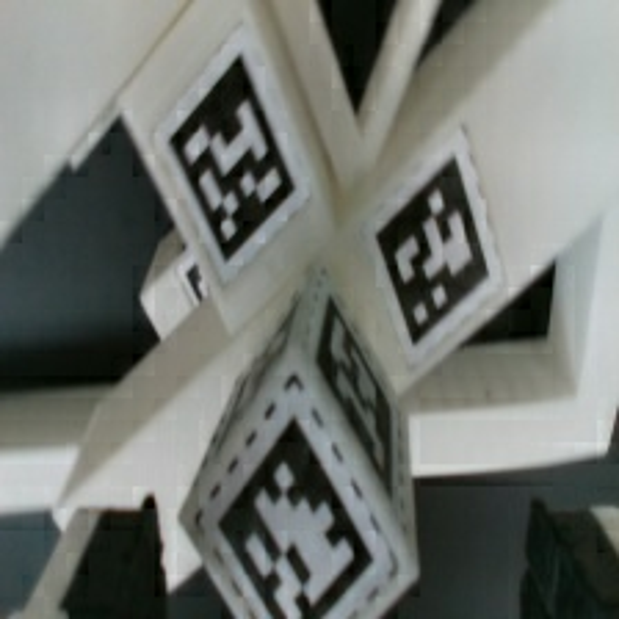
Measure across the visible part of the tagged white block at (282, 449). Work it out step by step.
Actual span ≈ 3.9 cm
Endpoints: (208, 457), (403, 438)
Apparent span = sqrt((403 - 208)^2 + (457 - 438)^2) = 196 px
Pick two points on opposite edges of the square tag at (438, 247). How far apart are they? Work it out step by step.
Actual span ≈ 2.6 cm
Endpoints: (377, 265), (491, 232)
Apparent span = sqrt((491 - 377)^2 + (265 - 232)^2) = 119 px
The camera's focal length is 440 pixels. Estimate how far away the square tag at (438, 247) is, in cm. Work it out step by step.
Depth = focal length * actual span / apparent span = 440 * 2.6 / 119 = 9.6 cm
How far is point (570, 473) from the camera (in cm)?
24.4
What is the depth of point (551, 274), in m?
0.211
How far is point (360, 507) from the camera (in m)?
0.072
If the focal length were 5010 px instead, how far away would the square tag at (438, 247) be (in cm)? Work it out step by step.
Depth = focal length * actual span / apparent span = 5010 * 2.6 / 119 = 109.5 cm
